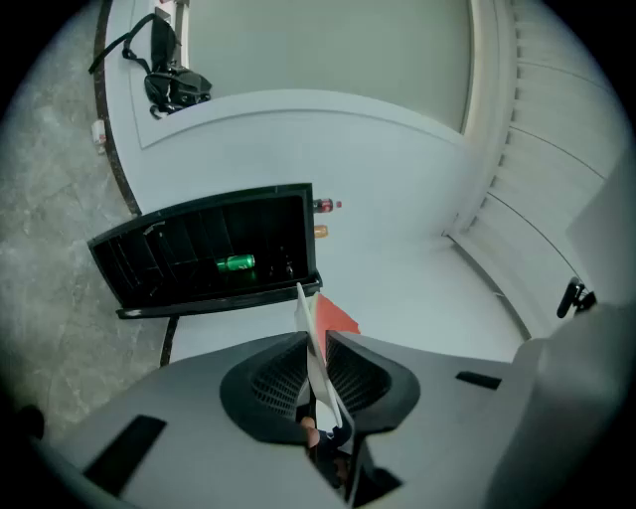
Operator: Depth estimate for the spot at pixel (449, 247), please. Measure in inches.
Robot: Approximately 55.6 inches.
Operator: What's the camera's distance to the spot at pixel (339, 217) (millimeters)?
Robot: Looks like 955 millimeters.
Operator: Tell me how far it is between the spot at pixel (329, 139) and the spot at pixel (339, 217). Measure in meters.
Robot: Estimated: 0.462 meters.
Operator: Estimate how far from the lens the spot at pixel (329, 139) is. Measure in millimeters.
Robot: I'd say 659 millimeters.
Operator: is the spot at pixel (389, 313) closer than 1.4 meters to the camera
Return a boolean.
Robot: True
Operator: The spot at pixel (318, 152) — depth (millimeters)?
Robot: It's 687 millimeters away.
